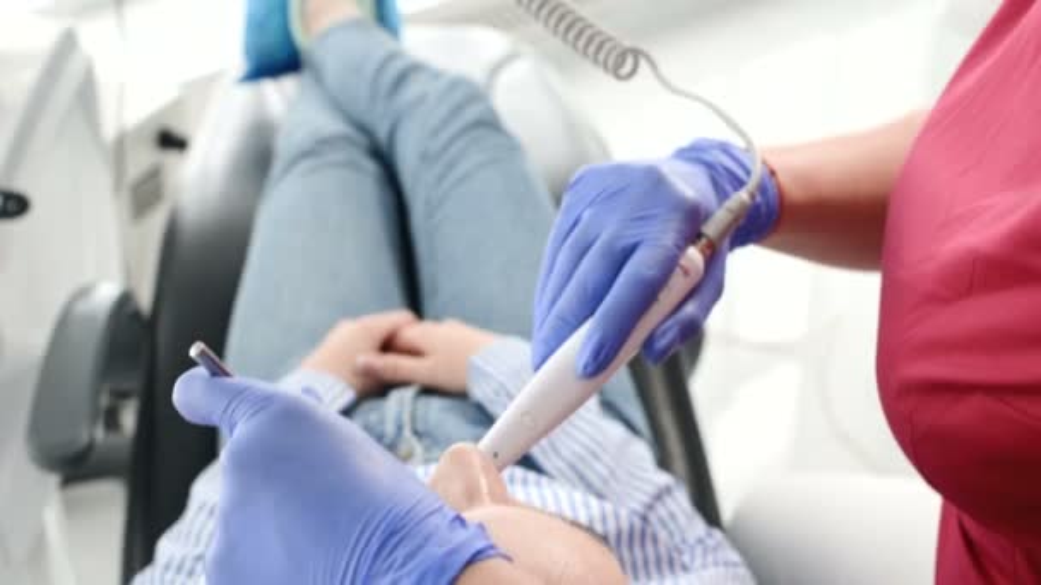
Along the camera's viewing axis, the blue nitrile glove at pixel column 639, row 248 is 0.908 metres out.
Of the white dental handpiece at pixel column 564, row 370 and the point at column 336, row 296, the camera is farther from the point at column 336, row 296.
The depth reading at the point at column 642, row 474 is 1.009 metres.
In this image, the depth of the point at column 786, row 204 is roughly 1.008 metres.
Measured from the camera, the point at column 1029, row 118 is 0.836 metres away.
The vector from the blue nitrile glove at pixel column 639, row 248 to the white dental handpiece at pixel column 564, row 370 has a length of 0.092 metres.
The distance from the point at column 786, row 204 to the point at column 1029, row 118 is 0.201 metres.
